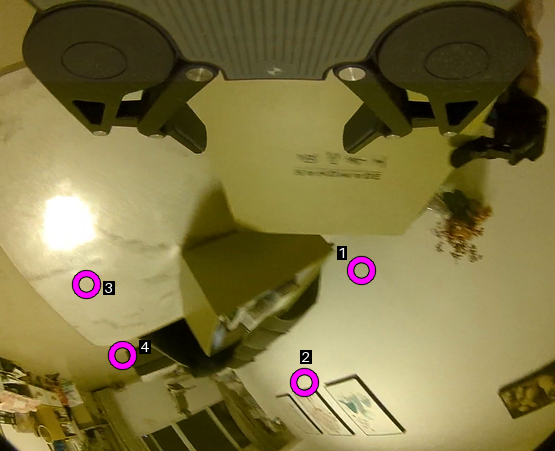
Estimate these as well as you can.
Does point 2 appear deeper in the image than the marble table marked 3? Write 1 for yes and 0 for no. 1
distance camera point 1 Approximately 1.34 m
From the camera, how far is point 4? Approximately 2.53 m
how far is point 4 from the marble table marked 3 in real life Approximately 3.32 m
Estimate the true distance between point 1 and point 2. Approximately 1.59 m
